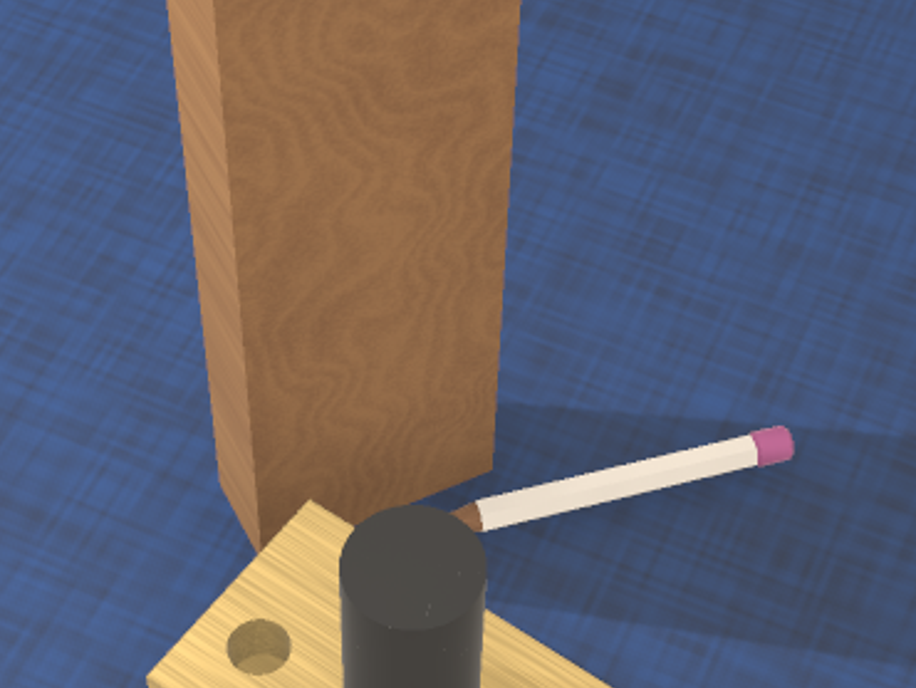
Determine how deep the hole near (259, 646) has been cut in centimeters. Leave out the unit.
1.6
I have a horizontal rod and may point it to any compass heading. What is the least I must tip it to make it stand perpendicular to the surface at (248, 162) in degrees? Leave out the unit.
0
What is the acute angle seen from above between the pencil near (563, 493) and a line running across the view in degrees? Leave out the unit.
17
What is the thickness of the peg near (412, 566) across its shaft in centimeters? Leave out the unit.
2.9
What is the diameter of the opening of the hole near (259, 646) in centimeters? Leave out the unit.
1.4
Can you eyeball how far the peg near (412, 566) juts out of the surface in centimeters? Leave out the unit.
5.8
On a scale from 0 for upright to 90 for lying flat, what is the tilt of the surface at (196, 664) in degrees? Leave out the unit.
90
